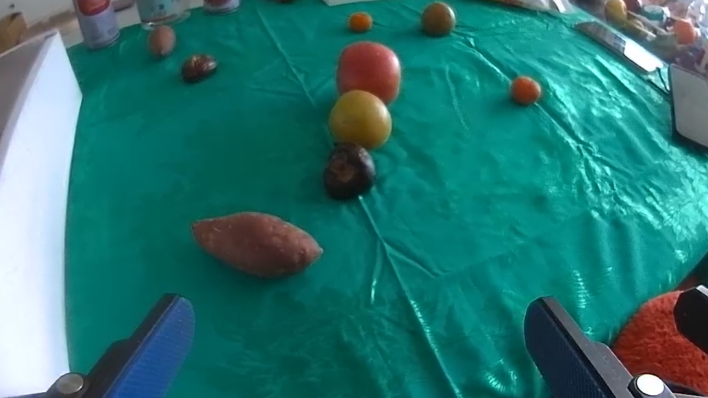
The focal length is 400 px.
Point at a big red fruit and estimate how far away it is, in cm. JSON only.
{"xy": [367, 65], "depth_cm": 35.0}
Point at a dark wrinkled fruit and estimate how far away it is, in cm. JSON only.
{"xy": [349, 174], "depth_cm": 30.0}
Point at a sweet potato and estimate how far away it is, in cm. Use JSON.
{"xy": [258, 245], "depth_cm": 24.0}
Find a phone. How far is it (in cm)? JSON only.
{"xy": [695, 124], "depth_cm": 37.7}
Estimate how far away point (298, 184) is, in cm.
32.3
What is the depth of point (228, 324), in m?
0.23
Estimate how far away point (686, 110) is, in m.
0.39
